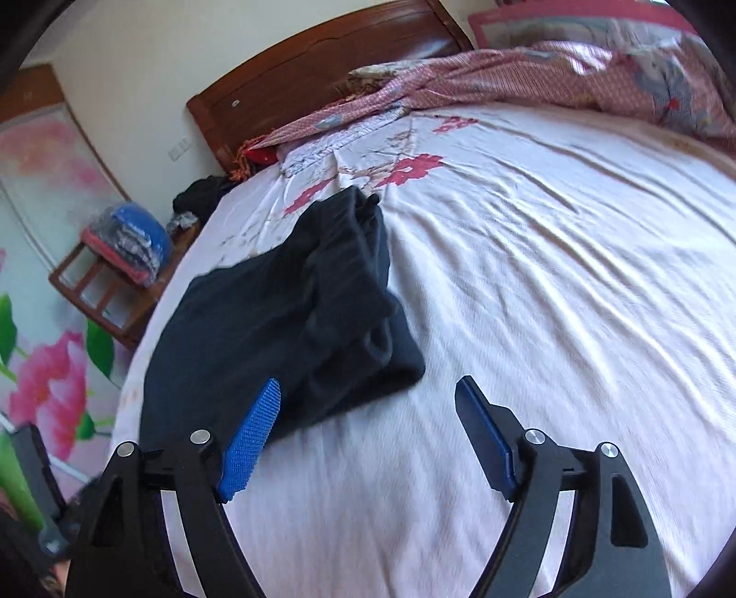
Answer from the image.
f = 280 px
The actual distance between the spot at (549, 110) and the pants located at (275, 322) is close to 60.3cm.
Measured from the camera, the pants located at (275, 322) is 17.4cm away.
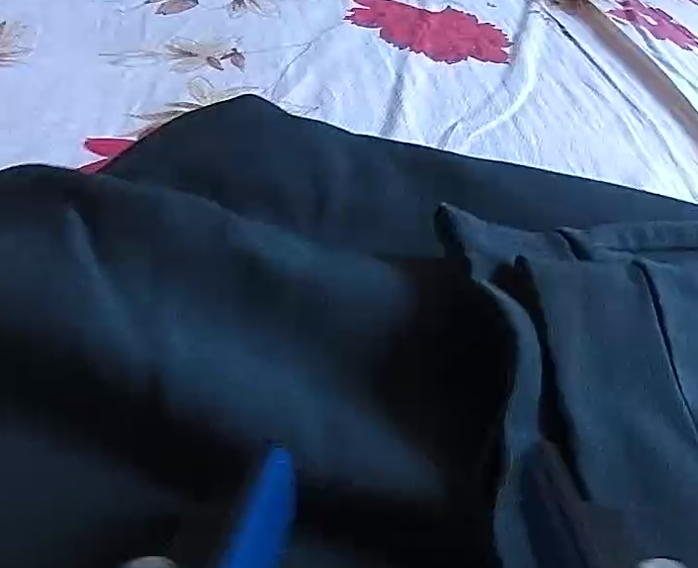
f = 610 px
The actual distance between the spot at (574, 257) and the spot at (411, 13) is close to 22.9cm.
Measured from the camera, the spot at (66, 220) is 14.2cm away.
